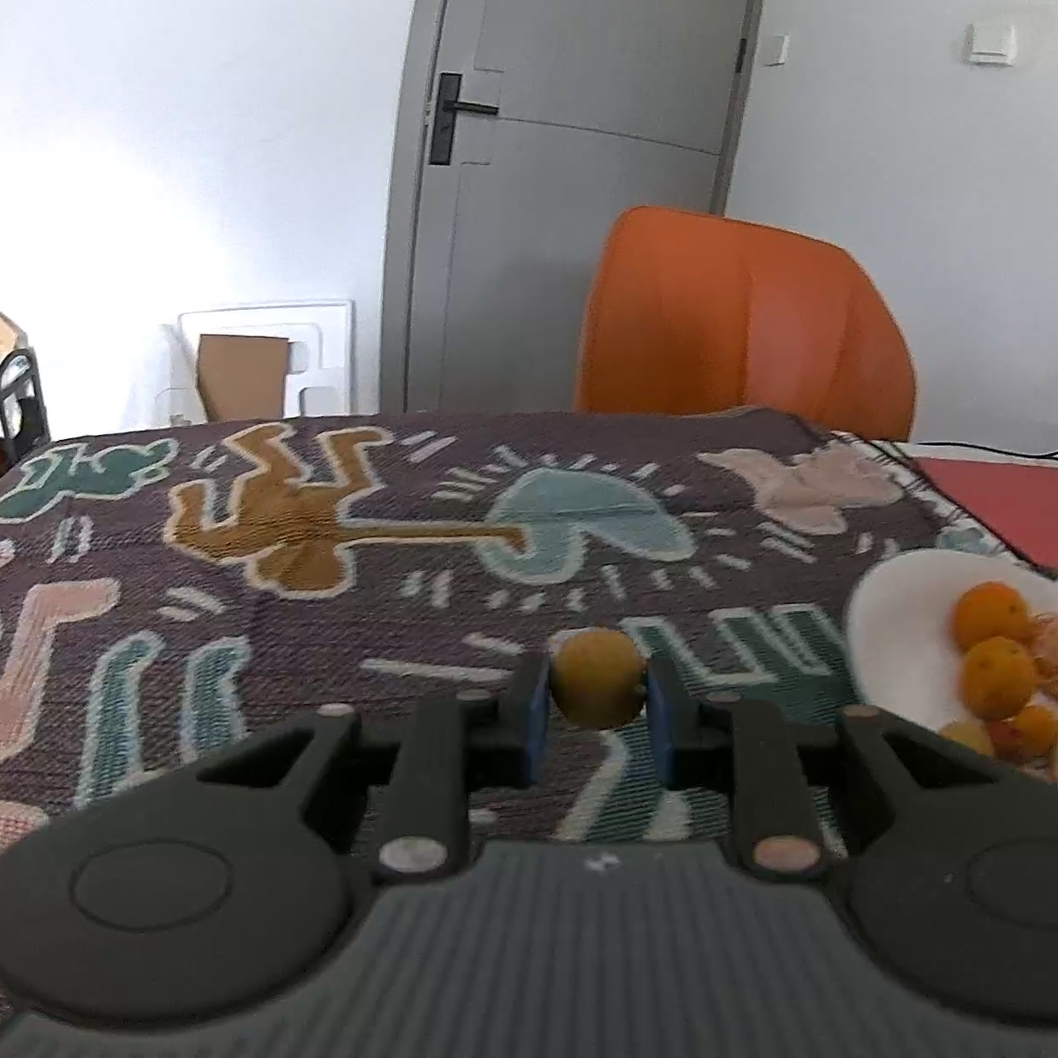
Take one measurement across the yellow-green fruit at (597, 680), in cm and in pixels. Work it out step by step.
Actual span ≈ 2.2 cm
Opposite edges: (597, 627), (597, 729)
Span in pixels = 729 - 627 = 102 px
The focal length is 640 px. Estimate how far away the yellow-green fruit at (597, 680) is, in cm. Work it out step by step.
Distance from the camera = focal length · actual span / span in pixels = 640 · 2.2 / 102 = 13.8 cm
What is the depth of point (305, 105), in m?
1.14
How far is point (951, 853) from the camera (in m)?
0.05
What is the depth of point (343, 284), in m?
1.40
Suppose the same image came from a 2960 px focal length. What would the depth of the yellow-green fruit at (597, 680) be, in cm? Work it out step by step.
Distance from the camera = focal length · actual span / span in pixels = 2960 · 2.2 / 102 = 63.8 cm
